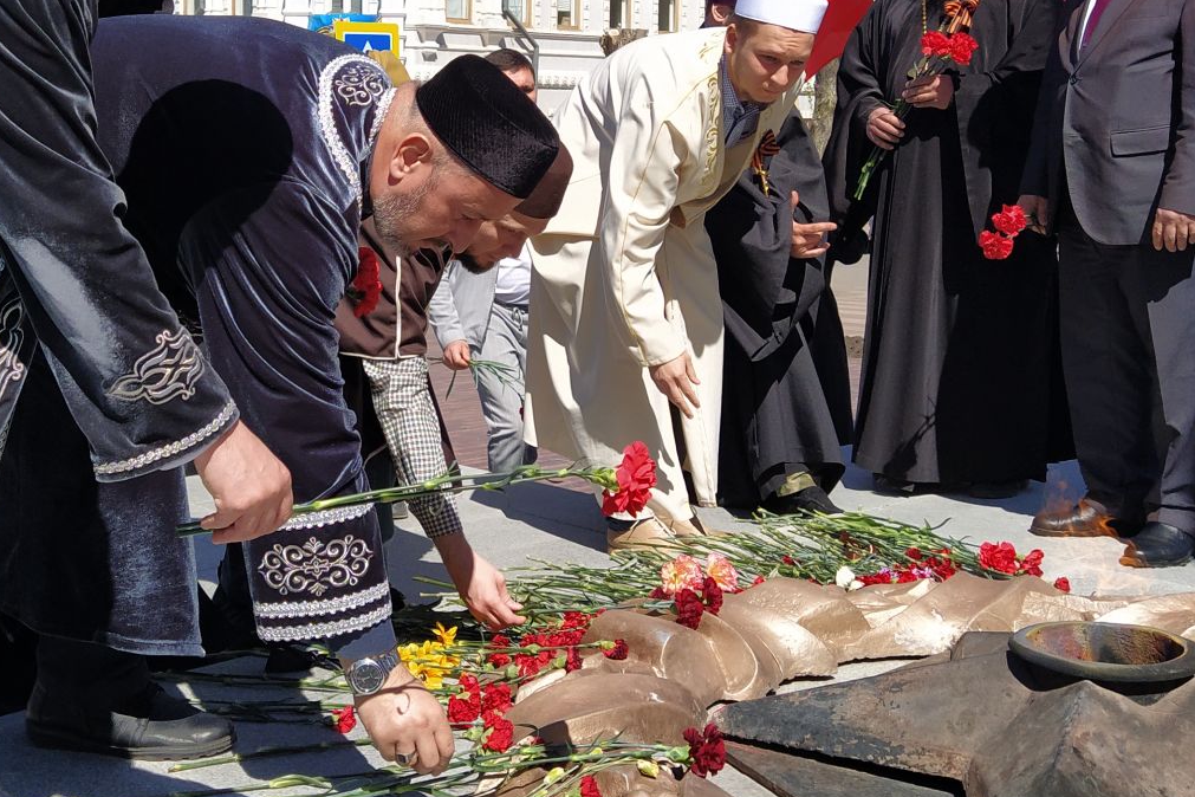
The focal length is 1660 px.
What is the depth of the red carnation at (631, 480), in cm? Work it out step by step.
Endpoints: (645, 444), (603, 516)
Physical size ≈ 17.1 cm
Apparent size = √((645 - 603)² + (516 - 444)²) = 83 px
Distance = focal length · physical size / apparent size = 1660 · 17.1 / 83 = 342.0 cm
